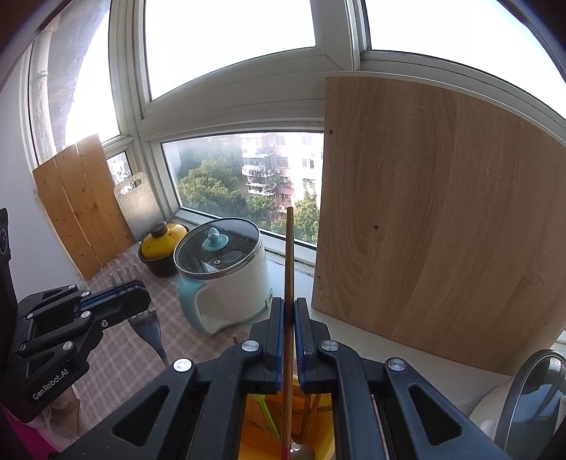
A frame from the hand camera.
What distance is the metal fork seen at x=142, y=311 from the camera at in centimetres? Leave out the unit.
12.1

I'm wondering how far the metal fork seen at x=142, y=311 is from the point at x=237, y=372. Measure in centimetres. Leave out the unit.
9.9

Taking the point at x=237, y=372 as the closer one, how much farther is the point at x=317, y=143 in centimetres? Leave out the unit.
31.4

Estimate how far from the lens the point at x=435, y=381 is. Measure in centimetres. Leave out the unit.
25.9

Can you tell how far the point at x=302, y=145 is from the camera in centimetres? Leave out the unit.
40.0

